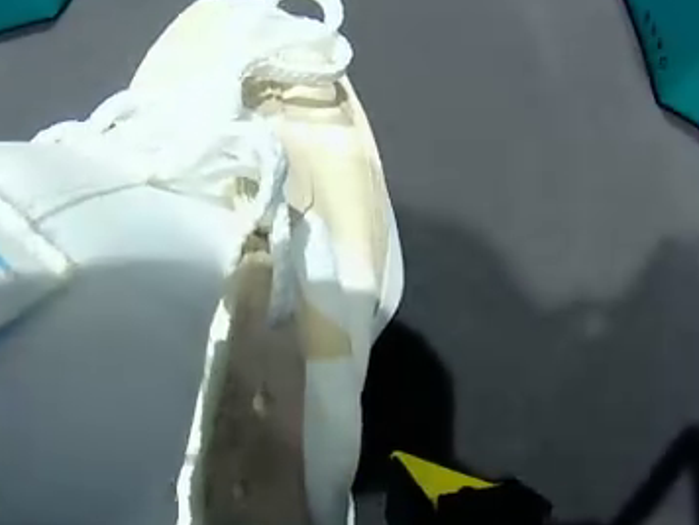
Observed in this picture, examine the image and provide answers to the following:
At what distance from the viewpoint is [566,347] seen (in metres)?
0.167

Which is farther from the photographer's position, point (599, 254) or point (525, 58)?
point (525, 58)

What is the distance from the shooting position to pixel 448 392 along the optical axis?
16.4 cm

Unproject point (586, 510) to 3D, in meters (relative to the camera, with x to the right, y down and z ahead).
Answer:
(0.121, 0.112, 0.151)

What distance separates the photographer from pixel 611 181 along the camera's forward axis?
18.3 cm

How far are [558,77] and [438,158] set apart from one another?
0.096 meters

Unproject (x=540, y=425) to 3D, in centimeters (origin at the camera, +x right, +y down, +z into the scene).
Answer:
(8.7, 6.8, 16.0)

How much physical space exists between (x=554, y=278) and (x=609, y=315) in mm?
36

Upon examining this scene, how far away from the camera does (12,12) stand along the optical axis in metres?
0.195

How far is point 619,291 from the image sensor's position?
6.75 inches

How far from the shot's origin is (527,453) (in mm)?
158

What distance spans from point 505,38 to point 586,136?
69 millimetres

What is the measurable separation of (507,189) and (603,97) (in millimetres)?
98

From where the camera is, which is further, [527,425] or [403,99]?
[403,99]

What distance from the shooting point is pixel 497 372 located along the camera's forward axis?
0.165 metres

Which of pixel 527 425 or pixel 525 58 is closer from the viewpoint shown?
pixel 527 425

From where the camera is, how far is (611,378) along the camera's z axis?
0.164 meters

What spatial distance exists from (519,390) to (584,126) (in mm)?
139

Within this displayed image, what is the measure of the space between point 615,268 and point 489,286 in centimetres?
7.1

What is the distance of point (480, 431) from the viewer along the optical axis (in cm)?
16.0

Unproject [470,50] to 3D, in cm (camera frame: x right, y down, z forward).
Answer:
(6.8, -11.4, 19.7)
